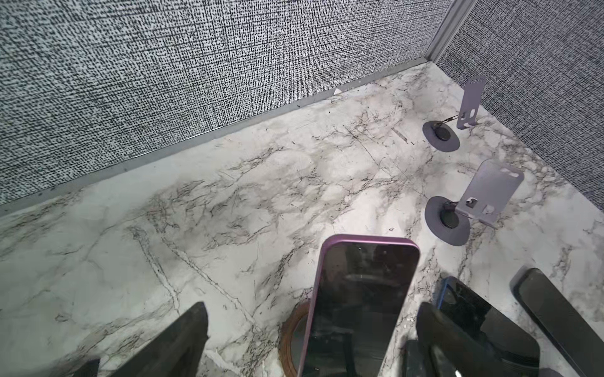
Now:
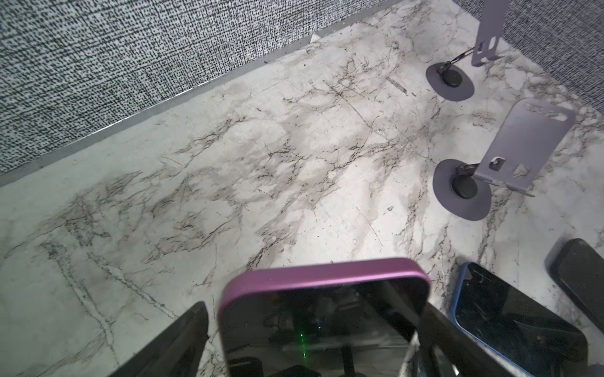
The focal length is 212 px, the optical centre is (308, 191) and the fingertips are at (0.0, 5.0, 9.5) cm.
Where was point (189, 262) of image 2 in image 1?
[237, 253]
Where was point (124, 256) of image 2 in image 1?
[189, 243]
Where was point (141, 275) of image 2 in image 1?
[201, 259]
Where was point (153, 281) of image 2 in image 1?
[210, 265]
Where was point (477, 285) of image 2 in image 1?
[457, 295]
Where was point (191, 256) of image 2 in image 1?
[239, 248]
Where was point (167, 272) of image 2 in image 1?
[221, 259]
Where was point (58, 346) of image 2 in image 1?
[138, 305]
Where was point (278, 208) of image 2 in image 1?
[305, 219]
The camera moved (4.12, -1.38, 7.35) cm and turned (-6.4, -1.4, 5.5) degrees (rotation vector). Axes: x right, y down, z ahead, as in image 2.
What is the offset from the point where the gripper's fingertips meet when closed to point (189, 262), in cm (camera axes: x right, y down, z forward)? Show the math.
Match in image 1: (237, 253)
Lens distortion: small
Corrected for the turn = (237, 253) rotated by (6.4, 1.4, -5.5) degrees = (249, 234)
Shift in x = 249 − 189 = 60 px
Pixels from centre = 249 − 308 = -59 px
Depth = (focal length × move right − pixels from centre × move ahead) / shift = (212 × 4.12 − (-59) × 7.35) / 60 = (873.44 − (-433.65)) / 60 = 1307.09 / 60 = 21.8 cm
Right of the camera ≈ -12.4 cm
Down from the camera ≈ 6.9 cm
Offset = (right, down, depth) − fingertips = (-12.4, 6.9, 21.8) − (0.0, 5.0, 9.5) = (-12.4, 1.9, 12.3) cm
Between the fingers? no
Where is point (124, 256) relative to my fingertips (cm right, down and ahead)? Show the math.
Match in image 1: (189, 243)
Lens distortion: small
Corrected for the turn = (189, 243) rotated by (6.4, 1.4, -5.5) degrees = (203, 228)
Shift in x = 203 − 124 = 79 px
Pixels from centre = 203 − 308 = -105 px
Depth = (focal length × move right − pixels from centre × move ahead) / shift = (212 × 4.12 − (-105) × 7.35) / 79 = (873.44 − (-771.75)) / 79 = 1645.19 / 79 = 20.8 cm
Right of the camera ≈ -18.2 cm
Down from the camera ≈ 6.0 cm
Offset = (right, down, depth) − fingertips = (-18.2, 6.0, 20.8) − (0.0, 5.0, 9.5) = (-18.2, 1.0, 11.3) cm
Between the fingers? no
